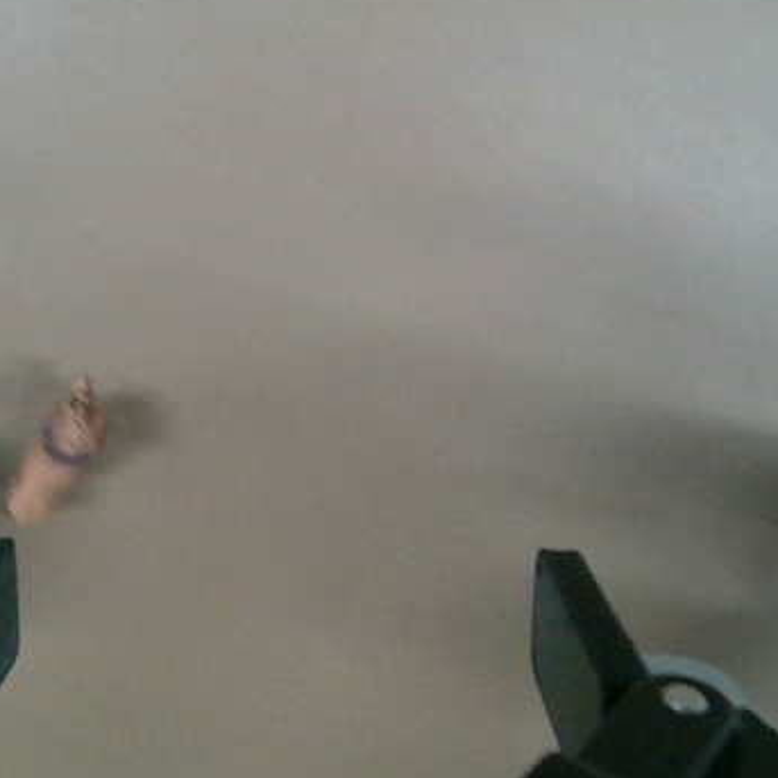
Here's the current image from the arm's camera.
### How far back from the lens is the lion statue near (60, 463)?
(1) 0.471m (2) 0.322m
1

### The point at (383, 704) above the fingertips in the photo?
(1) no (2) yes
1

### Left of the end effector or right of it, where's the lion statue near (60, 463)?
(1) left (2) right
1

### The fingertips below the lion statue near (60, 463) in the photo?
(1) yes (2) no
1

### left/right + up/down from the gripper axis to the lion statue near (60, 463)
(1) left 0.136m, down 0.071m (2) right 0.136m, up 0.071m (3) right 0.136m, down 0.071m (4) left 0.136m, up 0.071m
1

